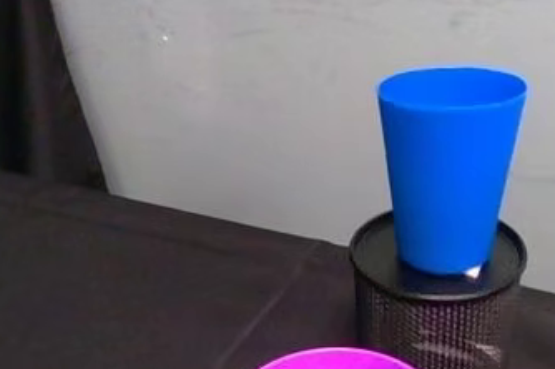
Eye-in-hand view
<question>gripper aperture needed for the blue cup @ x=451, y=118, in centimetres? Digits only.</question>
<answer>5.1</answer>
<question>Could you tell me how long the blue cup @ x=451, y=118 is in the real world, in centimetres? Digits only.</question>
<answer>10.0</answer>
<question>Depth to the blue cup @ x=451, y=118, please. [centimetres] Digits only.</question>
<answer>25.9</answer>
